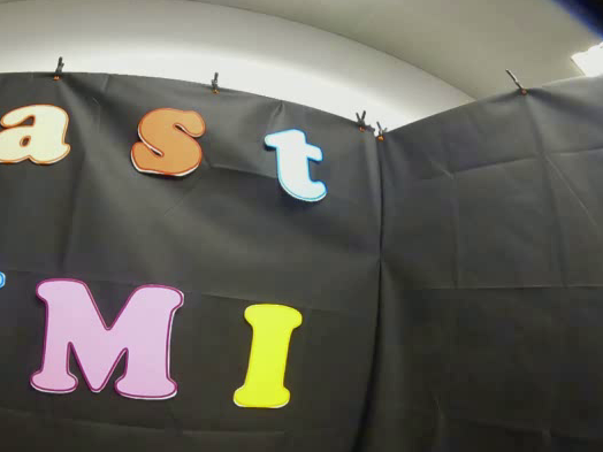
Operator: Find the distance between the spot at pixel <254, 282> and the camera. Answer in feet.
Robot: 3.4 ft
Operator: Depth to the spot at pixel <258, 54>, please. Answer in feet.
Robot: 6.0 ft
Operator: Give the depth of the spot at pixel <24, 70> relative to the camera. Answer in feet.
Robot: 3.5 ft
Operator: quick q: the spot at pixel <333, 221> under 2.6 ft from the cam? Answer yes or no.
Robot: No
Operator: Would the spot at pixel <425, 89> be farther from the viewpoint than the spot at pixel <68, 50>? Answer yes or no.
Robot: Yes
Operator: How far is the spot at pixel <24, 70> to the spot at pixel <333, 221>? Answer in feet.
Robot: 4.5 ft
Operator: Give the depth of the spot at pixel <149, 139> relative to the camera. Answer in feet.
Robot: 3.6 ft
